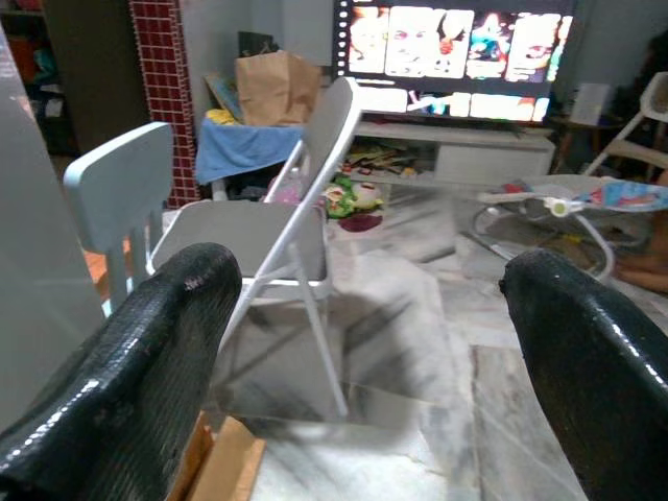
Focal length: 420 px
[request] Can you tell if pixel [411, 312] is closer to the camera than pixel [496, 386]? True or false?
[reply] False
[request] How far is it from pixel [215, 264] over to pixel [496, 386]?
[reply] 1.149m
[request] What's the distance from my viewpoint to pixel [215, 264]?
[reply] 0.088m
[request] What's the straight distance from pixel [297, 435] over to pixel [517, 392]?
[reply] 0.569m
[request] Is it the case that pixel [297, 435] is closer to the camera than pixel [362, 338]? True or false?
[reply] True
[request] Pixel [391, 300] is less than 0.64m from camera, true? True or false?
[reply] False
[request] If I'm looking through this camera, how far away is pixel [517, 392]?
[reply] 1.073m
